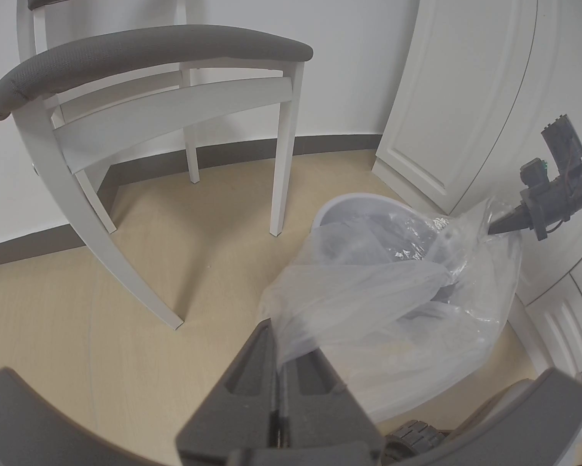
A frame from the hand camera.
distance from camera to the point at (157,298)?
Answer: ~256 millimetres
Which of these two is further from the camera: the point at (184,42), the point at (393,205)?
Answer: the point at (393,205)
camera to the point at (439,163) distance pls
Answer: ~554 millimetres
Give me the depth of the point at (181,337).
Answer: ~334 millimetres
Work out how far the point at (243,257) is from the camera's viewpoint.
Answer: ~482 millimetres
